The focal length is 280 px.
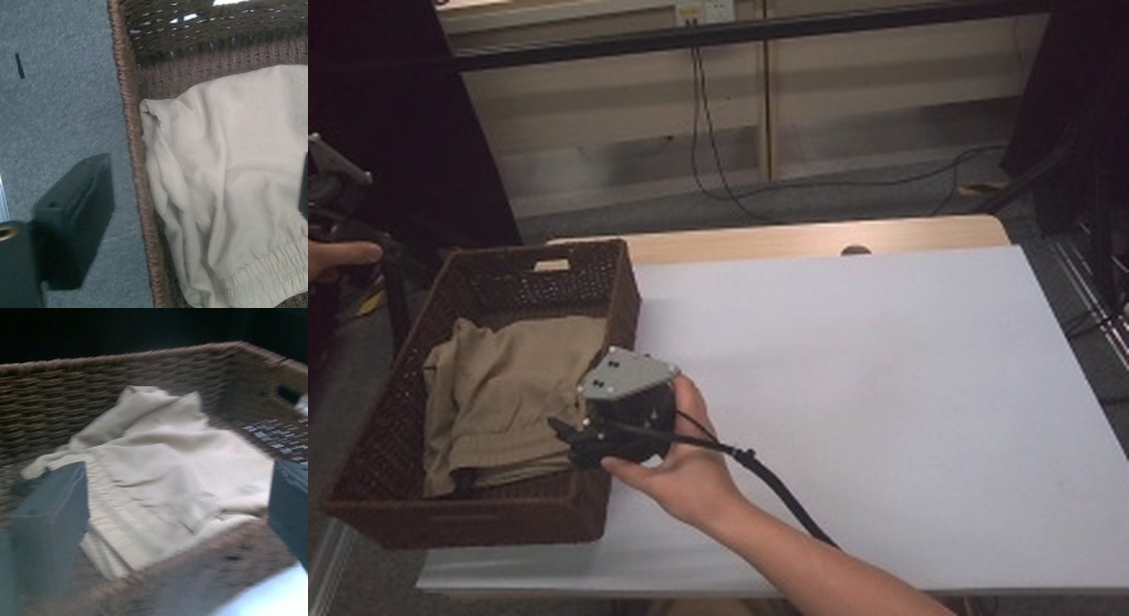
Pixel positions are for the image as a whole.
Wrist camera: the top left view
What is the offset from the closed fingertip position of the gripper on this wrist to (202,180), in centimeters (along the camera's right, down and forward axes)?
(2.8, 1.9, 16.3)

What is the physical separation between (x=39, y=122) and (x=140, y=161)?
95.7cm

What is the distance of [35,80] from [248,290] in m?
1.05

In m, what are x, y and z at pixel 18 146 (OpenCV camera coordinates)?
(-0.490, -0.026, 1.064)

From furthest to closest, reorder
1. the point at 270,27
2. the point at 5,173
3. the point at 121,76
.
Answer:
the point at 5,173 > the point at 270,27 > the point at 121,76

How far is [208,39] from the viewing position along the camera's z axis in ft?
1.02

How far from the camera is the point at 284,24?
0.30 metres

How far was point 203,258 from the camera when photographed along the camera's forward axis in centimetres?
27.2

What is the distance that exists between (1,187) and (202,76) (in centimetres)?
97.9

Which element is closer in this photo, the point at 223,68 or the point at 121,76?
the point at 121,76

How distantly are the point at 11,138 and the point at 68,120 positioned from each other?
219 mm

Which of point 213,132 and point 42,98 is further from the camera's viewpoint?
point 42,98

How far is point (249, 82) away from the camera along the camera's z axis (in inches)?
11.68

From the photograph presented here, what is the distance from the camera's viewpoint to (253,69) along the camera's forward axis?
31.4 centimetres

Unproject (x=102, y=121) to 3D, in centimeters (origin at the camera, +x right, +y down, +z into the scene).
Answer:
(-18.9, -12.1, 105.2)

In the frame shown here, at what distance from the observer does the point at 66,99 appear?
3.489 feet

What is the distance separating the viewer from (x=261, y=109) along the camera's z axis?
0.967ft

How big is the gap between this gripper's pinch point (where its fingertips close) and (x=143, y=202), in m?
0.10

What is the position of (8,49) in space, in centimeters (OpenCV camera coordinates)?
(-54.0, -39.1, 108.9)

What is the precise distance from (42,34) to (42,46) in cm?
5.0

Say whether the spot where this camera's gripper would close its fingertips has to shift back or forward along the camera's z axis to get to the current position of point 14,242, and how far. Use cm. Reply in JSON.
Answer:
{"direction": "back", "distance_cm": 4.8}

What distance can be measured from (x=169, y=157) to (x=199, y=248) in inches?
3.72

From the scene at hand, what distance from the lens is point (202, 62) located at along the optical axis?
0.32 m

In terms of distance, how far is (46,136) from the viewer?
1059mm

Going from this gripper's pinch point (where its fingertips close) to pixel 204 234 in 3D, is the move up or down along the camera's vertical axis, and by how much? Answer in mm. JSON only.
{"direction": "down", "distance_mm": 72}

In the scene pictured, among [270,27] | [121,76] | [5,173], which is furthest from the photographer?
[5,173]
